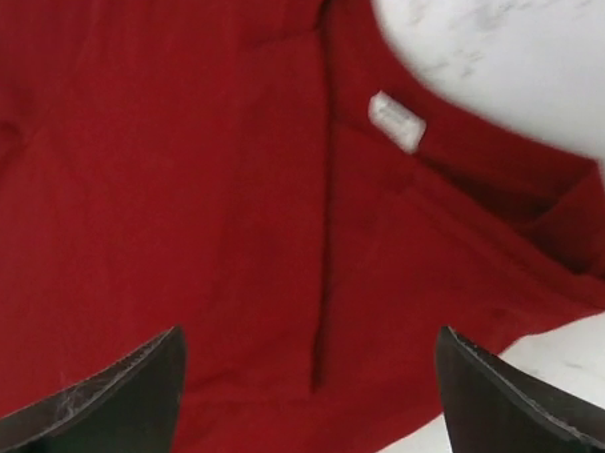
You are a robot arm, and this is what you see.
Q1. A card covers exactly one half of the image, left or right. Which half must it be if the white tag near (400, 124) is showing?
A1. left

Q2. Would the red cloth near (195, 175) mostly fit inside a crop of the image's right half?
A2. no

